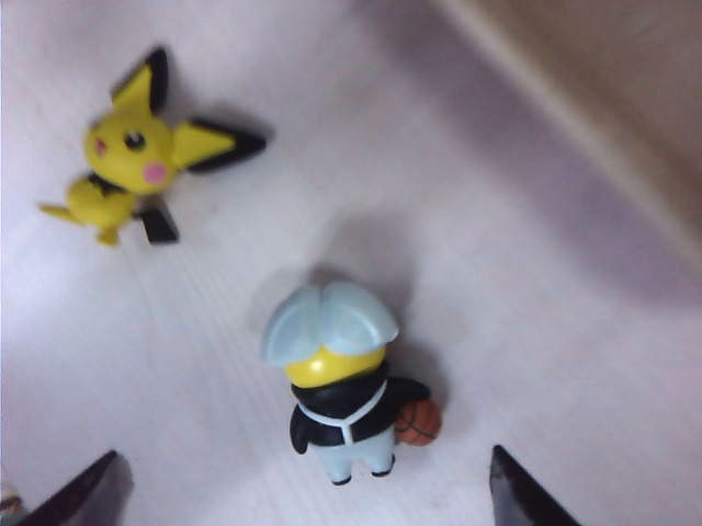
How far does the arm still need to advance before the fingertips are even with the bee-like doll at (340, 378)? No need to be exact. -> about 4 cm
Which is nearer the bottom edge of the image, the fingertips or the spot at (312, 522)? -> the spot at (312, 522)
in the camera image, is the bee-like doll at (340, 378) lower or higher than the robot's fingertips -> higher
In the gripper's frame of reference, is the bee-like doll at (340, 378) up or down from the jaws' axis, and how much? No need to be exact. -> down: 2 cm
